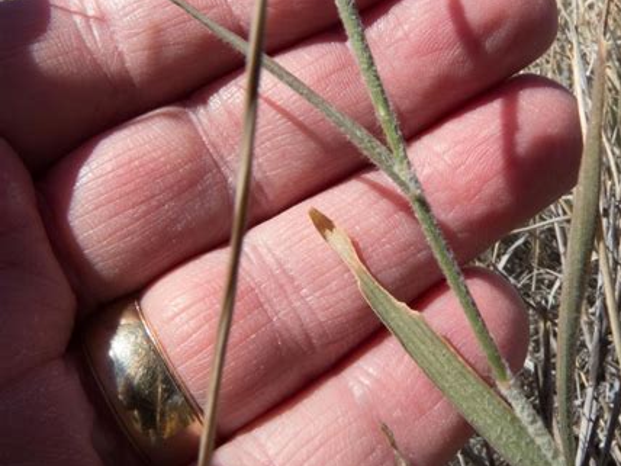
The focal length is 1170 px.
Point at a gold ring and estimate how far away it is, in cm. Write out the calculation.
Location: (142, 386)
Endpoints: (103, 309), (182, 465)
Apparent size = √((182 − 103)² + (465 − 309)²) = 175 px
Actual size ≈ 2.1 cm
Depth = focal length × actual size / apparent size = 1170 × 2.1 / 175 = 14.0 cm
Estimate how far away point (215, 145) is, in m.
0.150
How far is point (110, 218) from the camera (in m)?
0.145
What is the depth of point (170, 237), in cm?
14.8
